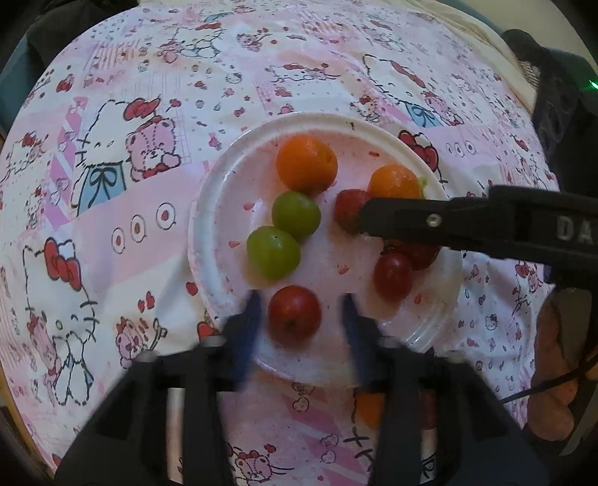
### what depth is the freed tomato at (x=294, y=312) at
Round it. Tell me briefly.
10 cm from the camera.

### Is point (x=450, y=129) less than 47 cm from the camera? True or false?
true

### How far does the white plate at (x=209, y=239) lie from the point of view of this shot? Round it. Tell me briefly.
About 13 cm.

